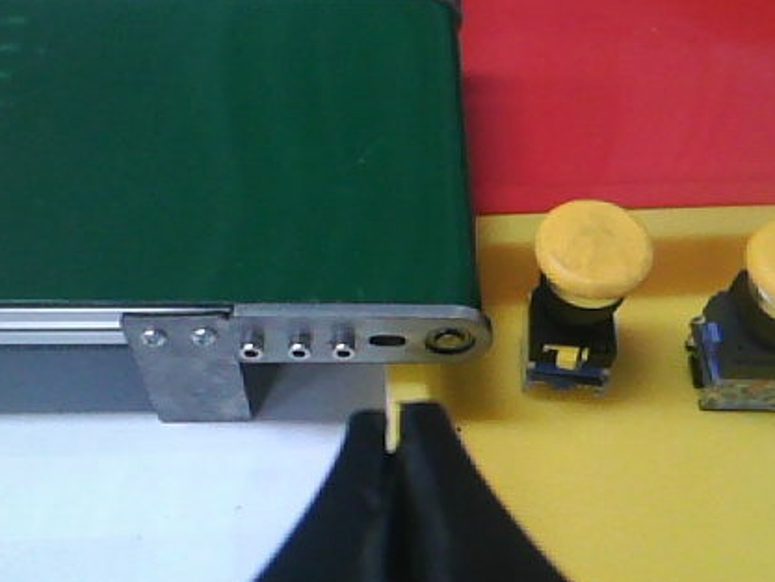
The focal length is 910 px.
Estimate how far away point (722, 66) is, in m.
0.451
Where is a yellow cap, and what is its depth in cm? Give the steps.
Pixel: (591, 246)
Endpoints: (560, 206), (624, 292)
Size in pixels = √((624 - 560)² + (292 - 206)²) = 107 px
True size ≈ 3.5 cm
Distance = focal length × true size / size in pixels = 910 × 3.5 / 107 = 29.8 cm
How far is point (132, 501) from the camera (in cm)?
31.5
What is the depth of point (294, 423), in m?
0.334
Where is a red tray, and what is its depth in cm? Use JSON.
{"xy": [703, 26], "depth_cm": 46.8}
